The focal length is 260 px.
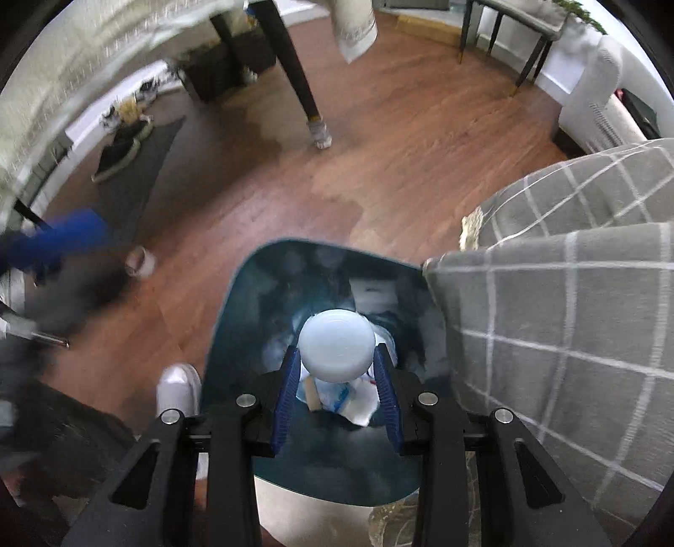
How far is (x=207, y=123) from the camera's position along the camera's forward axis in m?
0.68

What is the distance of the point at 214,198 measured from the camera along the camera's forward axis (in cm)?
58.9

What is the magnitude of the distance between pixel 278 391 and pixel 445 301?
10.7cm

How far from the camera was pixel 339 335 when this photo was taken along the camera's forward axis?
127 millimetres

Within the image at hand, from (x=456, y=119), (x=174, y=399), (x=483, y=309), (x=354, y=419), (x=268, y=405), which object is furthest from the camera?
(x=456, y=119)

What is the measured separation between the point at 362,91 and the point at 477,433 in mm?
929

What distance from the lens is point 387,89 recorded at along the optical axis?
68.4cm

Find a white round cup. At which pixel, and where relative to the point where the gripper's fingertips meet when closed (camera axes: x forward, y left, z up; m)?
[337,337], offset (-0.003, 0.001, 0.010)

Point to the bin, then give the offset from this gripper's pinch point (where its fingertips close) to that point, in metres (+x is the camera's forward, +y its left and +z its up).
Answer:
(253, 269), offset (0.113, 0.082, 0.050)

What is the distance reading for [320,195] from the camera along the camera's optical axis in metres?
0.57

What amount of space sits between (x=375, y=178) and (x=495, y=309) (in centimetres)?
54.2

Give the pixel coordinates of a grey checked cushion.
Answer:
(569, 316)

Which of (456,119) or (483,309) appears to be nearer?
(483,309)

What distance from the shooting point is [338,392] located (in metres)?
0.42

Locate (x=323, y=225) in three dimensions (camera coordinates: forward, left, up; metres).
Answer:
(0.554, 0.029, 0.127)

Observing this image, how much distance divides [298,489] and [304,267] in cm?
23.3

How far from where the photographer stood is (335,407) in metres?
0.42

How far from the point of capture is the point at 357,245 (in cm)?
53.8

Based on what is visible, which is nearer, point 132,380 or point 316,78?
point 132,380

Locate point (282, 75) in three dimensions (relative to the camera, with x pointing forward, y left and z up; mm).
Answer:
(736, 207, 798)
